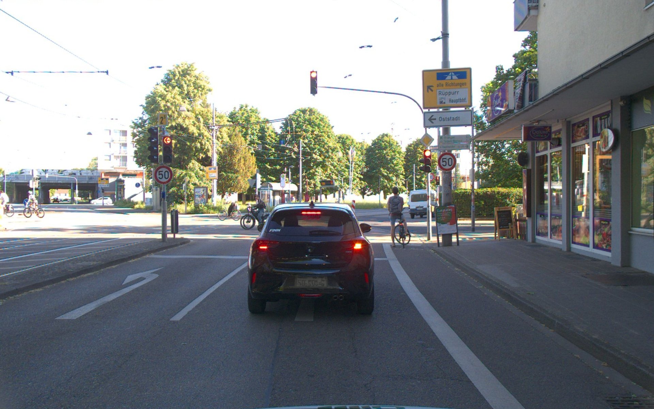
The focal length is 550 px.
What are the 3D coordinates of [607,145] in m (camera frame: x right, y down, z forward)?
(5.52, -1.07, 11.04)

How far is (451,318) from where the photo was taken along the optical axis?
7173 mm

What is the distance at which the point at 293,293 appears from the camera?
6866mm

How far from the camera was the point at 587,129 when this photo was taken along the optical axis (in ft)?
42.1

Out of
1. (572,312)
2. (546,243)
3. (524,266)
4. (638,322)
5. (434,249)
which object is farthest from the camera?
(434,249)

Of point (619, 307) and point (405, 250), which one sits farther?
point (405, 250)

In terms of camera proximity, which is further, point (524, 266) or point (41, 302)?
point (524, 266)

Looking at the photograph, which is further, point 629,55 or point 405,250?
point 405,250

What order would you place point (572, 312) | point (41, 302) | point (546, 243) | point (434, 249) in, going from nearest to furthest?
point (572, 312) → point (41, 302) → point (546, 243) → point (434, 249)

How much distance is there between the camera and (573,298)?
303 inches

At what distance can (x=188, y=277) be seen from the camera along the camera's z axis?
1049cm

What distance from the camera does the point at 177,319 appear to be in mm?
6911

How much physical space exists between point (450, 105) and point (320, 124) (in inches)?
2291

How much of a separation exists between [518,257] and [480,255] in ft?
3.41

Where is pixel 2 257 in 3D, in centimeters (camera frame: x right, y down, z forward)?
(-837, 136, 1395)

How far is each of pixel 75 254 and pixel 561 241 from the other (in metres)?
13.1

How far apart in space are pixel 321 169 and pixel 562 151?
6449 cm

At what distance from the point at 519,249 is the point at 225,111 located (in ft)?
168

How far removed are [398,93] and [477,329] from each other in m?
15.2

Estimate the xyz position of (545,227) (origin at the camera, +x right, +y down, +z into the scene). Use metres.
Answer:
(6.19, 0.74, 15.96)

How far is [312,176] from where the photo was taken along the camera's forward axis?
76.8 meters

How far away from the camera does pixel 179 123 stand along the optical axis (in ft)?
193

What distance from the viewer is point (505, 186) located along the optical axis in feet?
139
